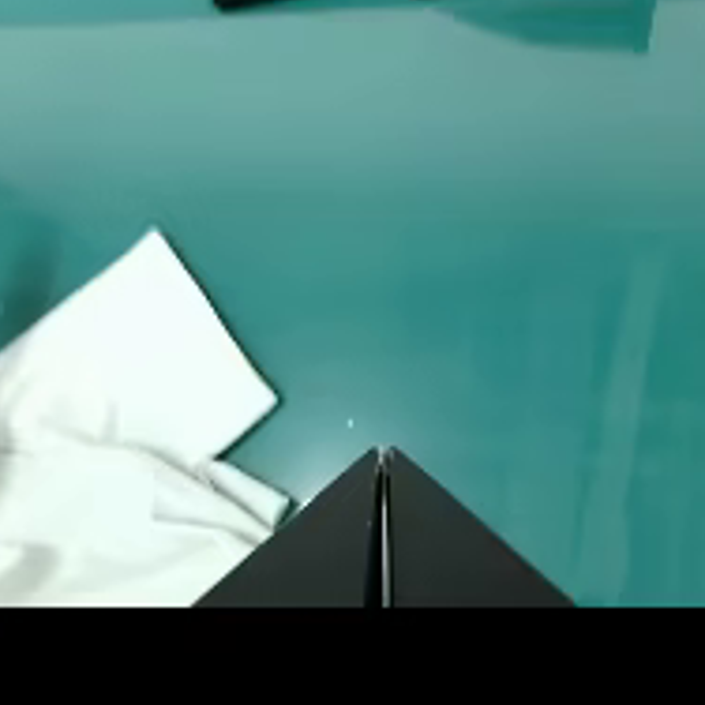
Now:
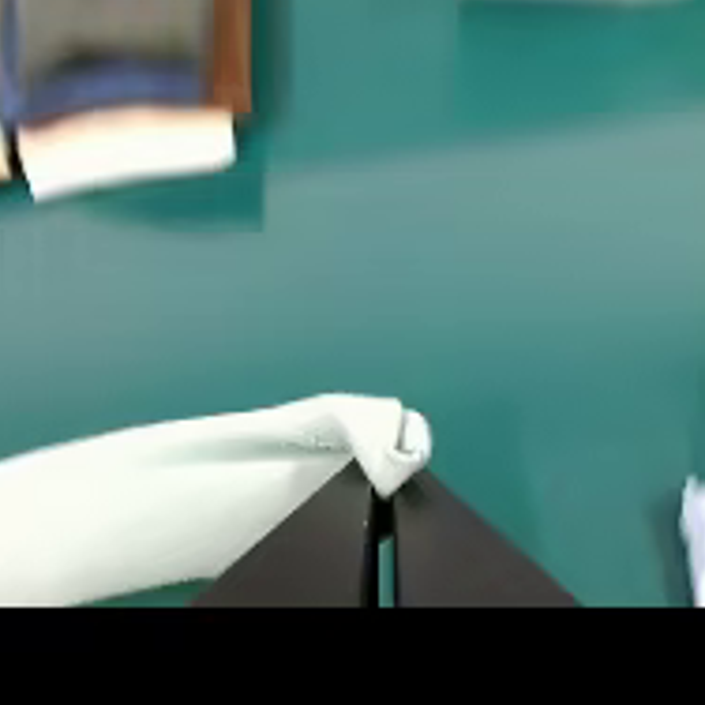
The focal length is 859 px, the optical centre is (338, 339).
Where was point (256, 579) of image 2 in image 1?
on the gripper
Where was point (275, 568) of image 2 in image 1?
on the gripper
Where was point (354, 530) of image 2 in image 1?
on the gripper
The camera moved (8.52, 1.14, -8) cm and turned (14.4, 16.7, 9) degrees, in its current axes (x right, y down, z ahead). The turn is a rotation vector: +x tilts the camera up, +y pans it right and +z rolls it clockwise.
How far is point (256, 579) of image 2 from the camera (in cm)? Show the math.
Same point in image 1: it moves with the camera, so can't triangulate
Estimated depth ≈ 11.1 cm
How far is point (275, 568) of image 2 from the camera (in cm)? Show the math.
Same point in image 1: it moves with the camera, so can't triangulate
Estimated depth ≈ 11.4 cm
